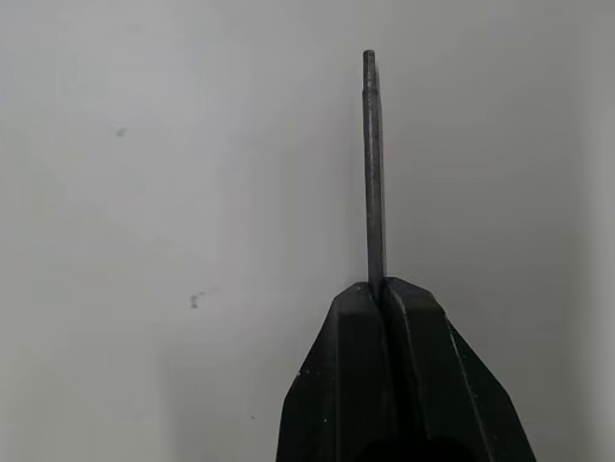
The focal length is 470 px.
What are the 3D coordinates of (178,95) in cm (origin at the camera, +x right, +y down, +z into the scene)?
(-2.7, -2.9, 10.2)

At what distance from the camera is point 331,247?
0.101 m

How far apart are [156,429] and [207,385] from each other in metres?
0.015

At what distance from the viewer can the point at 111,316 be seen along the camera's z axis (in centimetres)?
10.3

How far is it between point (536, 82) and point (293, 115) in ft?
0.174

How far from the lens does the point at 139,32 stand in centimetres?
10.1

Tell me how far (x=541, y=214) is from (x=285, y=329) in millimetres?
62

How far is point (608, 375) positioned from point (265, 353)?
7.8 centimetres

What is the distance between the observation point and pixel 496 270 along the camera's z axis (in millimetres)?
100

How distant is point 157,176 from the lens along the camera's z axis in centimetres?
10.2

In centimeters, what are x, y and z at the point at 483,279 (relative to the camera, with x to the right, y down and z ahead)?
(3.9, 1.1, 10.0)

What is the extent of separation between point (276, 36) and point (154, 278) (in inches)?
2.28

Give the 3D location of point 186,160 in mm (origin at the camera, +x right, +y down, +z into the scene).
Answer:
(-26, -15, 102)

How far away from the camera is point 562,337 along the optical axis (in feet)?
0.330

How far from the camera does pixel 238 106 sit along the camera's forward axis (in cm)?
10.1

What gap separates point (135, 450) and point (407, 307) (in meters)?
0.072

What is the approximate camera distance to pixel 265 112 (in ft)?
0.332

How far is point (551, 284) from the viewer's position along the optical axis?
10.1cm
